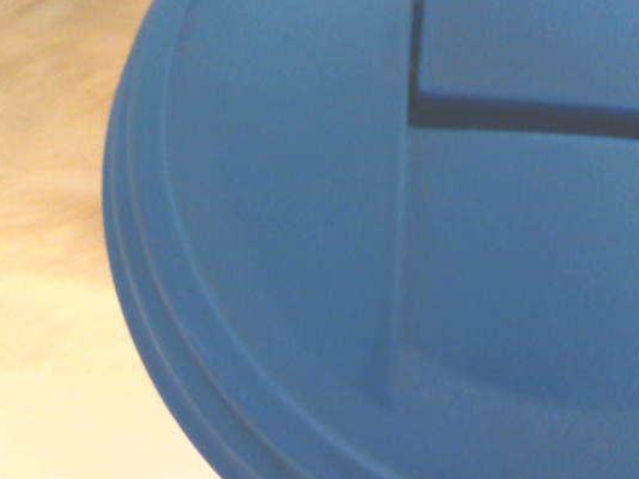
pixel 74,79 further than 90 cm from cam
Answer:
nope
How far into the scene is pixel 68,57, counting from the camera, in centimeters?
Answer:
41 cm
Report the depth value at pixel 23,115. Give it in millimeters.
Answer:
397 mm
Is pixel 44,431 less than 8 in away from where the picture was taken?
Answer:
nope
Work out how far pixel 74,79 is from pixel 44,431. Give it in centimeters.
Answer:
19 cm
